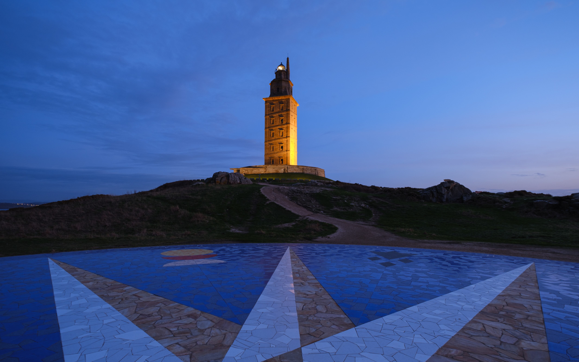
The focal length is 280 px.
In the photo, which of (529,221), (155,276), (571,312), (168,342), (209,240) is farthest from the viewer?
(529,221)

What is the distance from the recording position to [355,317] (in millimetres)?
5309

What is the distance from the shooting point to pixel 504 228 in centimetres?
2183

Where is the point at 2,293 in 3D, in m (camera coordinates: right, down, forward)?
(-6.58, 2.58, 6.51)

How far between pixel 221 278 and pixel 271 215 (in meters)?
17.8

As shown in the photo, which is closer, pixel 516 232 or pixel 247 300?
pixel 247 300

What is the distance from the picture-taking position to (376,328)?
15.8 feet

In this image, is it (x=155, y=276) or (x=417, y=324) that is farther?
(x=155, y=276)

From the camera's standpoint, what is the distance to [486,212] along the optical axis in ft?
92.3

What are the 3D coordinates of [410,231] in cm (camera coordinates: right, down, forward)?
(881, 367, 2075)

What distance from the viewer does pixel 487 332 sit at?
471 centimetres

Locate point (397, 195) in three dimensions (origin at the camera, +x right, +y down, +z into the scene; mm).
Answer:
(13696, 1888, 36250)

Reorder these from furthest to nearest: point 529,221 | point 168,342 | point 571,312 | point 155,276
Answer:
1. point 529,221
2. point 155,276
3. point 571,312
4. point 168,342

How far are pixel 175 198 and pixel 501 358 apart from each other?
30.8 metres

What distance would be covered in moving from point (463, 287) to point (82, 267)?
11.4 meters

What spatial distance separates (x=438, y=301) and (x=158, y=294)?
6.23 m

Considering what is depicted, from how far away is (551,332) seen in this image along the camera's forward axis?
4.71 m

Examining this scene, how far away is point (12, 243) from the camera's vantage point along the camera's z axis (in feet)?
48.7

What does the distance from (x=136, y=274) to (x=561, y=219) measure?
1273 inches

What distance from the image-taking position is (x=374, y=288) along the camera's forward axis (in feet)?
23.4

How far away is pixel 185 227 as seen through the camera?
2144 cm

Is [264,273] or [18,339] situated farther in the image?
[264,273]

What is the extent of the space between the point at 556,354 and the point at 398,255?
780 centimetres
